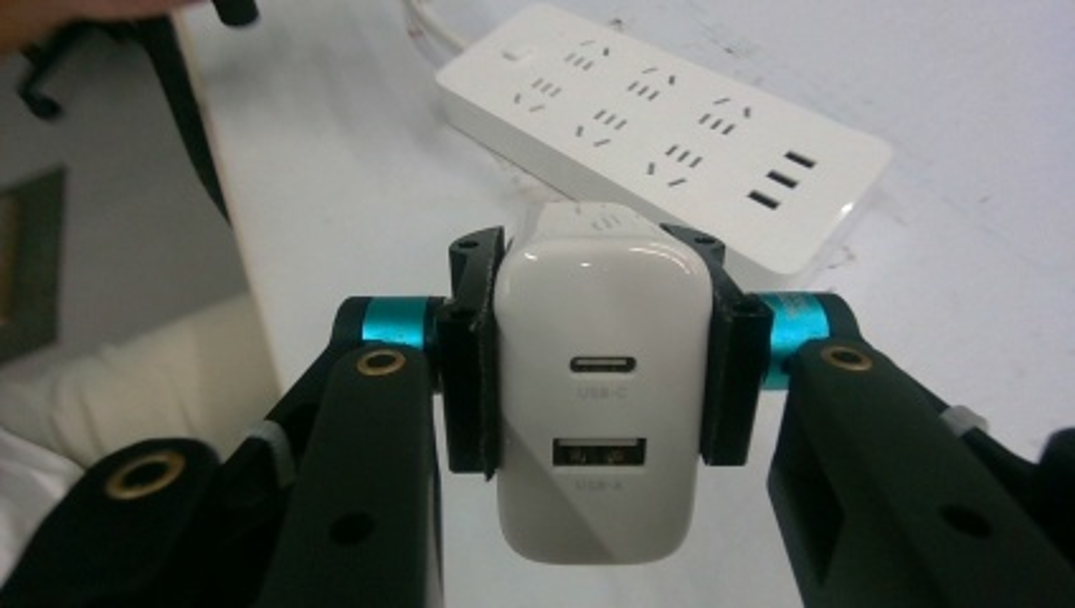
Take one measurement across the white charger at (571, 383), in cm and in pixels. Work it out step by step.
Actual size: about 3.2 cm
Edge pixels: (500, 383), (703, 383)
Size in the image = 703 - 500 = 203 px
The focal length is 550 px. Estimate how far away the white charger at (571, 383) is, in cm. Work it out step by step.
Depth = focal length * actual size / size in the image = 550 * 3.2 / 203 = 8.7 cm
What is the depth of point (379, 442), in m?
0.06
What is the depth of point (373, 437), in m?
0.06
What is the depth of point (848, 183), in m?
0.22
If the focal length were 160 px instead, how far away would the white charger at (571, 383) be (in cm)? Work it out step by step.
Depth = focal length * actual size / size in the image = 160 * 3.2 / 203 = 2.5 cm
